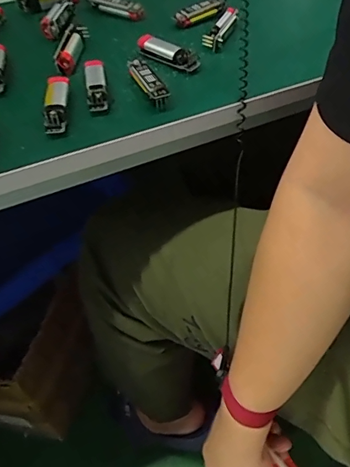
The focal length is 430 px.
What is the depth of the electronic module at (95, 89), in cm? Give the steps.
Opposite edges: (94, 59), (99, 113)
True size ≈ 4.7 cm
Size in pixels = √((99 − 94)² + (113 − 59)²) = 54 px
Distance from the camera = focal length × true size / size in pixels = 430 × 4.7 / 54 = 37.4 cm
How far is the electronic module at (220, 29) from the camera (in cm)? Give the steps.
Opposite edges: (238, 9), (205, 47)
True size ≈ 5.1 cm
Size in pixels = √((238 − 205)² + (47 − 9)²) = 50 px
Distance from the camera = focal length × true size / size in pixels = 430 × 5.1 / 50 = 43.9 cm
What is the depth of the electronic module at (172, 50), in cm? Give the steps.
Opposite edges: (137, 41), (199, 66)
True size ≈ 6.4 cm
Size in pixels = √((199 − 137)² + (66 − 41)²) = 67 px
Distance from the camera = focal length × true size / size in pixels = 430 × 6.4 / 67 = 41.1 cm
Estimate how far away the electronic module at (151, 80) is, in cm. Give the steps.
Opposite edges: (129, 61), (165, 104)
True size ≈ 5.0 cm
Size in pixels = √((165 − 129)² + (104 − 61)²) = 56 px
Distance from the camera = focal length × true size / size in pixels = 430 × 5.0 / 56 = 38.4 cm
